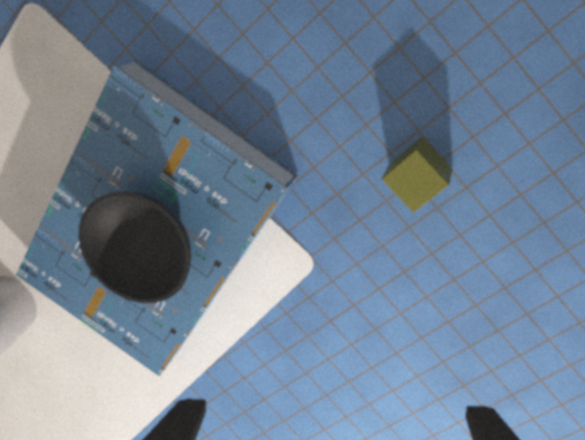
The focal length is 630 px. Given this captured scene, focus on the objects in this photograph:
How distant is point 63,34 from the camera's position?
0.47m

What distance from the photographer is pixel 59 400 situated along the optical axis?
62.6cm

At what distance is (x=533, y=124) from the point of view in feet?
1.29

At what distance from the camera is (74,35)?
0.47 metres

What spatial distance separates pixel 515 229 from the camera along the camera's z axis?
0.42m

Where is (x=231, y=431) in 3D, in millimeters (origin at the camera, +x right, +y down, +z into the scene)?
(-53, 186, 578)

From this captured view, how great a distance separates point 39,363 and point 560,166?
1.606 ft

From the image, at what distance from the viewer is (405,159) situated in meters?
0.40

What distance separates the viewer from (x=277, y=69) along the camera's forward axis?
0.43 m

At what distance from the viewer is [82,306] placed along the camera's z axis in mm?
534

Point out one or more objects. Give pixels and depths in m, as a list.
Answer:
- bowl [135,246]: 0.488 m
- book [171,168]: 0.456 m
- cube [417,174]: 0.398 m

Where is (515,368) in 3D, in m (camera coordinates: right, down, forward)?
(0.166, 0.109, 0.468)
